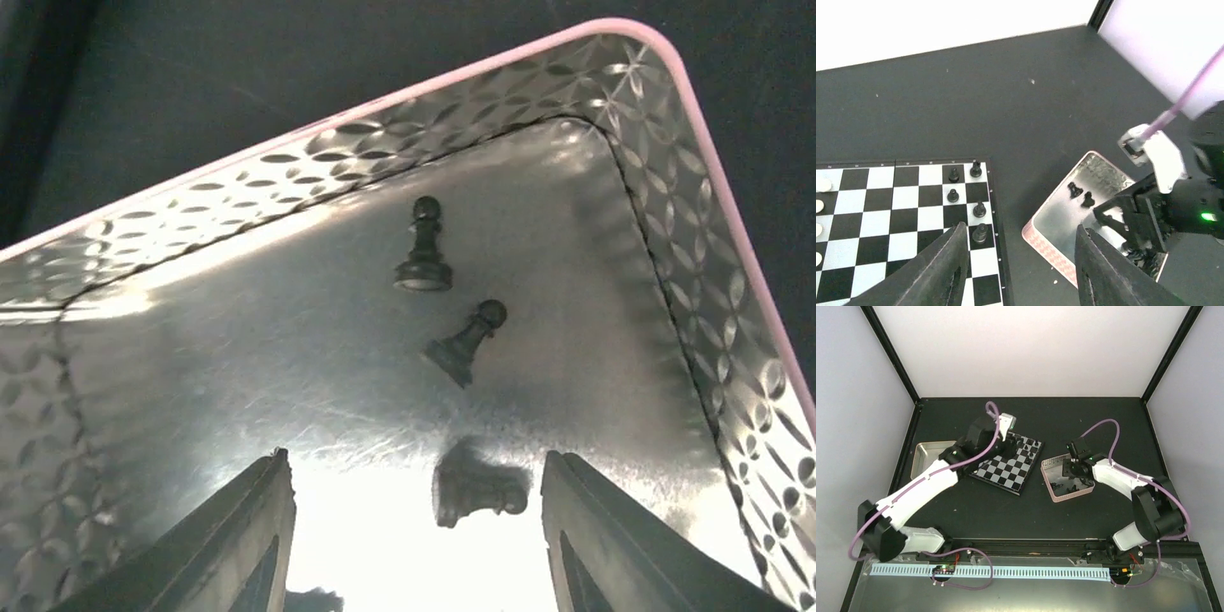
Work out how far the surface at (415, 517) is from the camera's viewpoint. No need to be exact.
Answer:
14 cm
Work out how far the pinkish-rimmed tin seen at (714, 217) is from the camera's viewpoint. No need to be exact.
Answer:
9 cm
Work out how far the pawn seen at (424, 249) is from the camera's viewpoint. No need to be exact.
Answer:
13 cm
Work out how far the surface at (583, 352) is from the camera's viewpoint. No need to be exact.
Answer:
13 cm
Work out how far the surface at (673, 520) is from the camera's viewpoint. No need to be exact.
Answer:
13 cm
Work out how far the surface at (167, 355) is from the camera's viewpoint. No need to be exact.
Answer:
15 cm
Which is closest to the camera between the surface at (151, 222) and the surface at (327, 550)?
Answer:
the surface at (151, 222)
